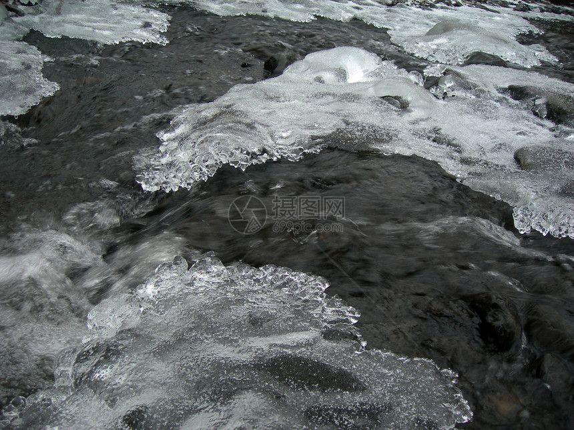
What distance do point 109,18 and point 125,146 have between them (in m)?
3.36

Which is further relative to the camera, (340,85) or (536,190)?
(340,85)

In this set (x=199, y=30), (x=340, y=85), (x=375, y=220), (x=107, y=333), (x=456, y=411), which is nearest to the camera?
(x=456, y=411)

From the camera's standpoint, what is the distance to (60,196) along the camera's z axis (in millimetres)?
3148

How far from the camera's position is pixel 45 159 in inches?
139

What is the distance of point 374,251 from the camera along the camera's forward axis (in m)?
2.48

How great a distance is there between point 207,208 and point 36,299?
1.08 metres

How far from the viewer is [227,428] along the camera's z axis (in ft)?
5.05

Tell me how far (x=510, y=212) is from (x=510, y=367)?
1.38m

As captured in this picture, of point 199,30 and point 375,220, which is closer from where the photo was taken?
point 375,220

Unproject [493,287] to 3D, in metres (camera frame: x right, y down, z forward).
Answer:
(1.02, 0.36, 2.22)

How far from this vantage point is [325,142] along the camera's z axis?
3568 mm

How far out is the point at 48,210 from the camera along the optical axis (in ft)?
9.91

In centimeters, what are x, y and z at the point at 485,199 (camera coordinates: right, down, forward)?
(133, -11, 302)

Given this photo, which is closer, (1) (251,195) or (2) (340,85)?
(1) (251,195)

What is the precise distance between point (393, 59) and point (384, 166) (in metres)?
2.70

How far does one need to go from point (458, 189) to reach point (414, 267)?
39.0 inches

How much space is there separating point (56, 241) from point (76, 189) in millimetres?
554

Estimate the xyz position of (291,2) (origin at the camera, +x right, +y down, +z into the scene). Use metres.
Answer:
(0.07, -3.40, 7.18)

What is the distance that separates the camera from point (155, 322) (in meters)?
1.98

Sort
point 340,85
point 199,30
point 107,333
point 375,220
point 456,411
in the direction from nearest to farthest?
point 456,411 → point 107,333 → point 375,220 → point 340,85 → point 199,30

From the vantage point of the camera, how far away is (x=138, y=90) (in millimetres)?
4426

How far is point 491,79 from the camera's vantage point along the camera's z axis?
192 inches
